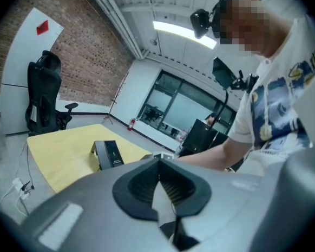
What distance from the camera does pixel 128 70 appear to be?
98.33 inches

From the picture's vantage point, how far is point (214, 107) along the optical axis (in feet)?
8.77

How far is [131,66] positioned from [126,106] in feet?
5.03

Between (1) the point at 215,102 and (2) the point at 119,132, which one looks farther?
(1) the point at 215,102

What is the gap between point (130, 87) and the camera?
2623mm

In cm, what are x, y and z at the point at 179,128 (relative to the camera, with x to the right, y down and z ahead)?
(78.7, 9.2, 289.6)

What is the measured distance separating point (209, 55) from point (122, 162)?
242.0 cm

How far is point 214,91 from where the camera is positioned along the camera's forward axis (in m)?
2.30

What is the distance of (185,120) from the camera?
2.84 metres

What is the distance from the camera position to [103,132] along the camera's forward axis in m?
0.59

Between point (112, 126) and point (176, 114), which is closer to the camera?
point (112, 126)

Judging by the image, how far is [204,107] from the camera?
271.4 cm

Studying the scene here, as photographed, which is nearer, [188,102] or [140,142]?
[140,142]

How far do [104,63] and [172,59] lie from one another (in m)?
2.05

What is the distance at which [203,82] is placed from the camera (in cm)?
218.9

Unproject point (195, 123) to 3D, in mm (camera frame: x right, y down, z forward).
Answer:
(518, -36, 1056)

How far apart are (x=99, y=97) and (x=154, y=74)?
1.95m
